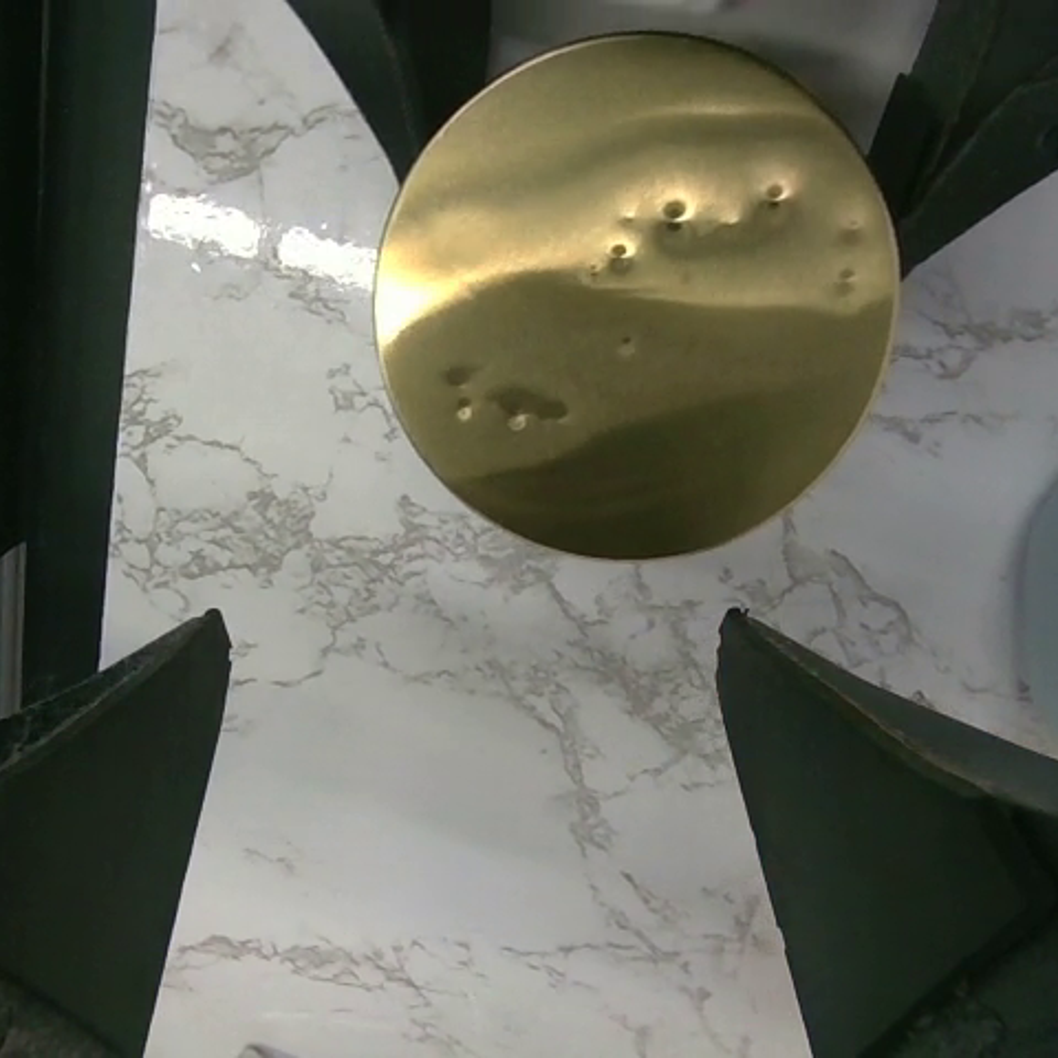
How wide is the round gold metal lid, for grasping purposes?
I'd say 7.9 cm.
